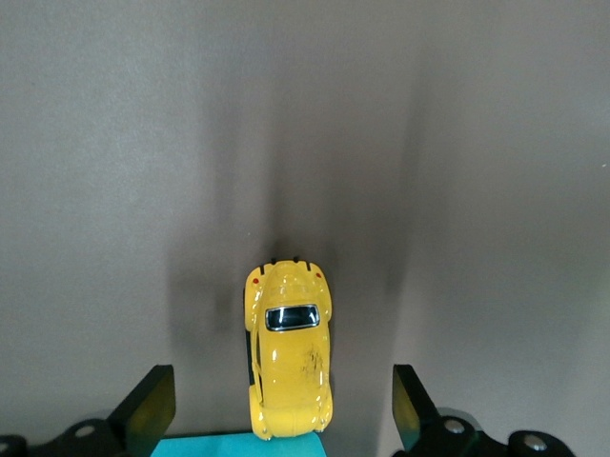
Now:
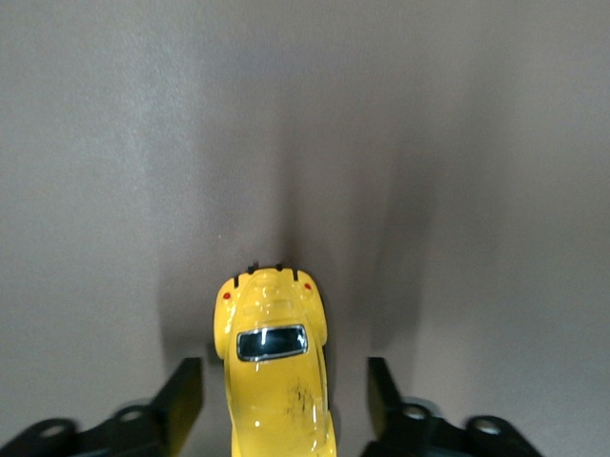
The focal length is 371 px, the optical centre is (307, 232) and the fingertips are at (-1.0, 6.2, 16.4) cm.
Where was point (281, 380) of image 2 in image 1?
[299, 346]
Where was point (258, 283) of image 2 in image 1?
[280, 271]
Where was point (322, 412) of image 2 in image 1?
[327, 370]
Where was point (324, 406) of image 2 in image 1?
[329, 365]
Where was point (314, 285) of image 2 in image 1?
[322, 274]
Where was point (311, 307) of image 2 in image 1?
[321, 292]
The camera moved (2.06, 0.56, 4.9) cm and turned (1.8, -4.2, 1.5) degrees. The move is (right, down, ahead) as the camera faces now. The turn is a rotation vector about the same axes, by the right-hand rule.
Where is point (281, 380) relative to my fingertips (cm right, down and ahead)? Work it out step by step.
Match in image 1: (299, 346)
Lens distortion: small
Corrected for the turn = (299, 346) rotated by (-1.8, 4.2, -1.5) degrees = (329, 359)
Parallax in x = 329 - 281 = 48 px
Pixels from centre = 329 - 307 = 22 px
Depth = (focal length * move right - pixels from centre * move ahead) / parallax = (371 * 2.06 - 22 * 4.9) / 48 = (764.26 - 107.8) / 48 = 656.46 / 48 = 13.7 cm
Right of the camera = (x - centre x) * depth / focal length = (281 - 307) * 13.7 / 371 = -1.0 cm
Down from the camera = (y - centre y) * depth / focal length = (380 - 232) * 13.7 / 371 = 5.5 cm
From the fingertips = (right, down, depth) - fingertips = (-1.0, 5.5, 13.7) - (-1.0, 6.2, 16.4) = (0.0, -0.7, -2.7) cm
Between the fingers? maybe
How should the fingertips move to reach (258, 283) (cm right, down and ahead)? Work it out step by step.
Match in image 1: (280, 271)
Lens distortion: small
Corrected for the turn = (280, 271) rotated by (-1.8, 4.2, -1.5) degrees = (308, 283)
Parallax in x = 308 - 258 = 50 px
Pixels from centre = 308 - 307 = 1 px
Depth = (focal length * move right - pixels from centre * move ahead) / parallax = (371 * 2.06 - 1 * 4.9) / 50 = (764.26 - 4.9) / 50 = 759.36 / 50 = 15.2 cm
Right of the camera = (x - centre x) * depth / focal length = (258 - 307) * 15.2 / 371 = -2.0 cm
Down from the camera = (y - centre y) * depth / focal length = (283 - 232) * 15.2 / 371 = 2.1 cm
From the fingertips = (right, down, depth) - fingertips = (-2.0, 2.1, 15.2) - (-1.0, 6.2, 16.4) = (-1.0, -4.1, -1.2) cm
Between the fingers? no
